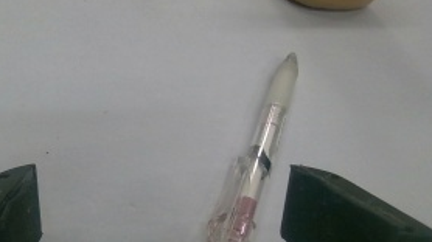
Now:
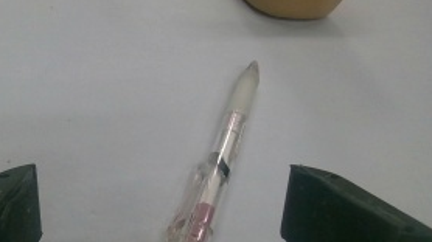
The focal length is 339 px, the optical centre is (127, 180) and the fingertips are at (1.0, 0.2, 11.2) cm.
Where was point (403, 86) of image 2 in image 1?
out of view
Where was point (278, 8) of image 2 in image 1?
out of view
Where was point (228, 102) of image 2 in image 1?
[266, 94]
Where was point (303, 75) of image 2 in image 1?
[344, 67]
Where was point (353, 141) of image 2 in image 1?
[398, 136]
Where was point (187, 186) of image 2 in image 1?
[226, 180]
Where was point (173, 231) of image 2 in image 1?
[214, 225]
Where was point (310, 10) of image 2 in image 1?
[349, 0]
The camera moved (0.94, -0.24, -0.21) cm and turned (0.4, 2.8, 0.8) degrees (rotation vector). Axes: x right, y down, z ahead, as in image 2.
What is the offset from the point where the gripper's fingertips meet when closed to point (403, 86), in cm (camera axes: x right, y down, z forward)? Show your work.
Match in image 1: out of view, so can't triangulate
Depth ≈ 23.4 cm
Right of the camera ≈ 19.3 cm
Down from the camera ≈ -6.6 cm
From the fingertips = (right, down, depth) - fingertips = (19.3, -6.6, 23.4) - (1.0, 0.2, 11.2) = (18.3, -6.8, 12.2) cm
Would the fingertips close on that exact spot? no
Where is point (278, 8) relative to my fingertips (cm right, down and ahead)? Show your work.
Match in image 1: out of view, so can't triangulate
Depth ≈ 23.4 cm
Right of the camera ≈ 10.6 cm
Down from the camera ≈ -12.0 cm
From the fingertips = (right, down, depth) - fingertips = (10.6, -12.0, 23.4) - (1.0, 0.2, 11.2) = (9.6, -12.2, 12.2) cm
Would the fingertips close on that exact spot? no
